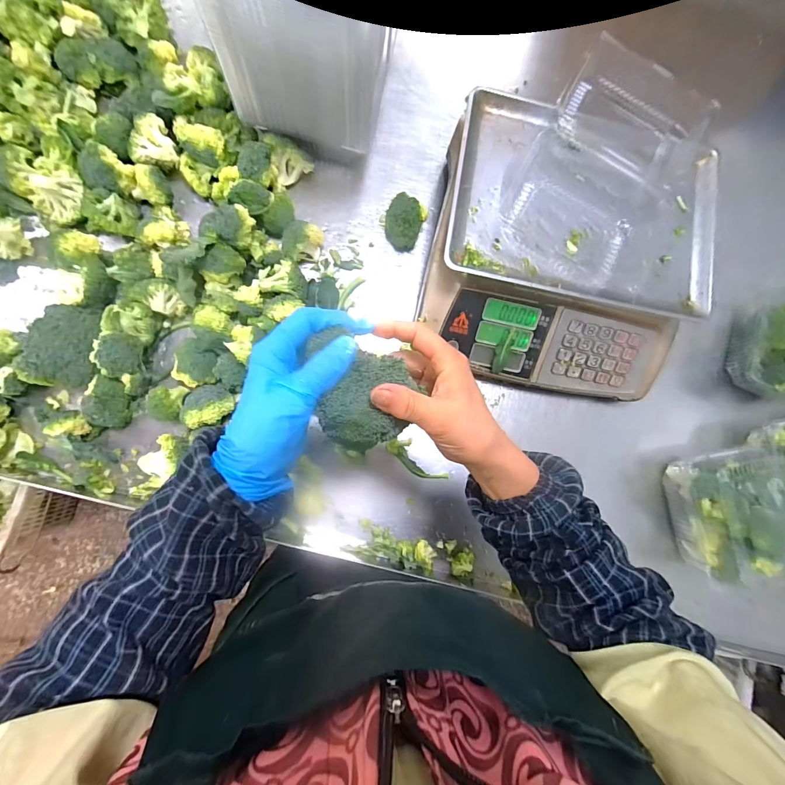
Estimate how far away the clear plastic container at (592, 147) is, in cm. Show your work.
Edges: (668, 71), (541, 281)
Physical size ≈ 30.2 cm
Apparent size = √((668 − 541)² + (281 − 71)²) = 245 px
Focal length ≈ 370 px
Depth = focal length × physical size ÷ apparent size = 370 × 30.2 ÷ 245 = 45.6 cm
